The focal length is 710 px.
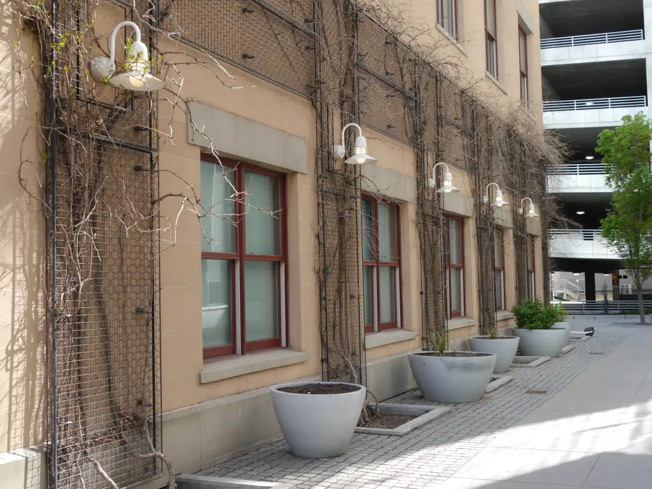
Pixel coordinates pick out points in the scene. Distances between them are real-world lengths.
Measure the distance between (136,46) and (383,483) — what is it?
13.6 feet

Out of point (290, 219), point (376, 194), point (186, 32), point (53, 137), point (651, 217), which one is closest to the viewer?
point (53, 137)

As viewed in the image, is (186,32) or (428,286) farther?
(428,286)

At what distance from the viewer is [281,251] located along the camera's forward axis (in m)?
8.68

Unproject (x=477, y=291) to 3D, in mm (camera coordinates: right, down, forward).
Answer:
(3266, 1007, 15328)

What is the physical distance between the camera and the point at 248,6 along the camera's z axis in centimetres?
795

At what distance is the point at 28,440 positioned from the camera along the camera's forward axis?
5090 millimetres

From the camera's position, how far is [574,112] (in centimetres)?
3709

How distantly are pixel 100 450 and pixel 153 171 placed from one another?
2.36 metres

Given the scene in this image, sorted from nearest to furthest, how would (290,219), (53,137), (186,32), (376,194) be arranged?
(53,137) → (186,32) → (290,219) → (376,194)

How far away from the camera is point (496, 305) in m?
17.0

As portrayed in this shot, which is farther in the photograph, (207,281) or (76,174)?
(207,281)

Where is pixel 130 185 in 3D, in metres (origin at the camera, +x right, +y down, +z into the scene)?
(-1.67, -0.51, 6.07)

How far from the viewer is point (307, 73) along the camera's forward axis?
9.07 meters

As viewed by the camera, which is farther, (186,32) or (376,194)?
(376,194)

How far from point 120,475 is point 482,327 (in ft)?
36.5

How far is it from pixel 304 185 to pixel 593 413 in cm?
483

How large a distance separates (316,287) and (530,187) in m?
13.0

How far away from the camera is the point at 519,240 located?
19.7 metres

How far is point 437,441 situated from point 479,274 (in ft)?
26.7

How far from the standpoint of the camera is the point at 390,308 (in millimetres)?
11906

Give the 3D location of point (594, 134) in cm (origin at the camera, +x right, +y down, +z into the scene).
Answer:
(1465, -597, 3875)

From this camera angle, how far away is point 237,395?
7328 mm
